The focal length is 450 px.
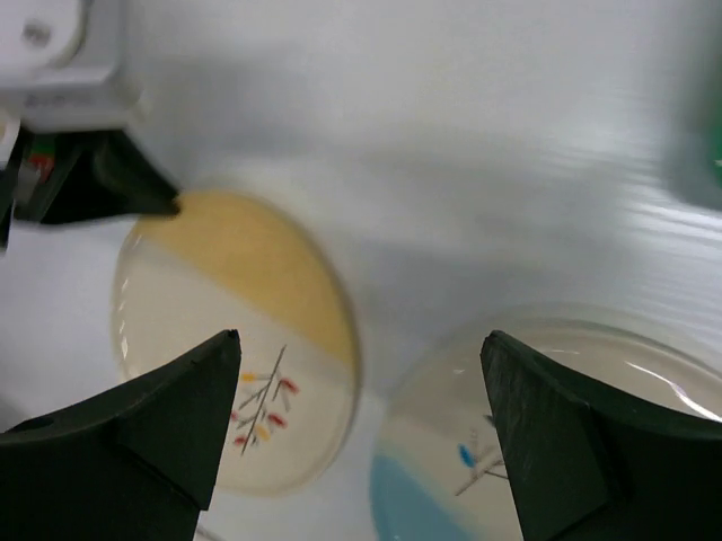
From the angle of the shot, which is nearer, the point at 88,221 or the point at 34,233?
the point at 88,221

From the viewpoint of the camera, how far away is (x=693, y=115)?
17.1 cm

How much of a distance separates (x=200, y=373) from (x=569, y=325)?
0.519 feet

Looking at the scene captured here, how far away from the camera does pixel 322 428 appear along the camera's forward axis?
27.2cm

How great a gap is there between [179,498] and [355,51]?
0.704 feet

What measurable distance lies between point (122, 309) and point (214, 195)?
0.136m

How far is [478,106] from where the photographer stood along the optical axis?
206mm

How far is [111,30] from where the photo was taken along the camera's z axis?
0.136 metres

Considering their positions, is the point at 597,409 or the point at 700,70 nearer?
the point at 597,409

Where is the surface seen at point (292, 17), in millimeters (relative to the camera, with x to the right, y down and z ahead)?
(-42, -142, 242)

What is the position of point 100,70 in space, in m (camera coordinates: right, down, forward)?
(-0.086, -0.066, 0.141)

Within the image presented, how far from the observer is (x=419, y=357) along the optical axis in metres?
0.238

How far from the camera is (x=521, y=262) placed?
0.682 ft

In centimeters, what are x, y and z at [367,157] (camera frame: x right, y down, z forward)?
(-0.1, -6.3, 23.5)

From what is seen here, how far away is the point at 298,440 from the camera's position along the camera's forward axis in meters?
0.282

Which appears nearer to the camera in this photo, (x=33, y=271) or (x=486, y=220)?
(x=486, y=220)

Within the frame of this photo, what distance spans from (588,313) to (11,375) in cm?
51.6

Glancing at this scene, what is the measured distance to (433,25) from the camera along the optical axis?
21.0cm

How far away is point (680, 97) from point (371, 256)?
15.2cm

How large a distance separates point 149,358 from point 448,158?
0.875 feet

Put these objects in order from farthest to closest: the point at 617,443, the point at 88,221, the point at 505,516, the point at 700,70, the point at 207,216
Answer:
the point at 207,216, the point at 88,221, the point at 505,516, the point at 700,70, the point at 617,443

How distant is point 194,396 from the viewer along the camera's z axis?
0.357ft

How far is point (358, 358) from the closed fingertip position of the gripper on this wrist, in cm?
10.8

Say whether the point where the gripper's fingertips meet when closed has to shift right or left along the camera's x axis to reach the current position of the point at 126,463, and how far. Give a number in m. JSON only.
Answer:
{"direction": "left", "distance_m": 0.040}

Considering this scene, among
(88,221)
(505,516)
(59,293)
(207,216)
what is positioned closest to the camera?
(505,516)

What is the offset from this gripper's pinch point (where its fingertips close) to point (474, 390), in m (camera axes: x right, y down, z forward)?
(0.055, 0.036, 0.072)

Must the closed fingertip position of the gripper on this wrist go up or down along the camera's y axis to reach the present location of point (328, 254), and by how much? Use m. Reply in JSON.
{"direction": "up", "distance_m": 0.034}
